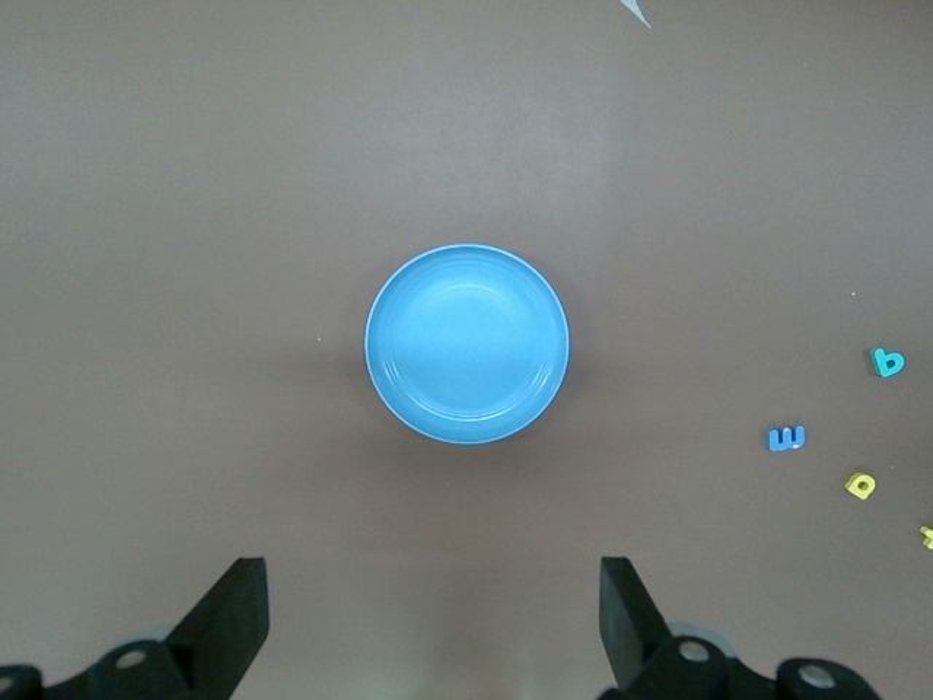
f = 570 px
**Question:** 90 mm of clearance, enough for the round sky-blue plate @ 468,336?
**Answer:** no

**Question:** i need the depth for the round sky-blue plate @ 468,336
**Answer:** Seen from the camera, the round sky-blue plate @ 468,336 lies at a depth of 56.7 cm.

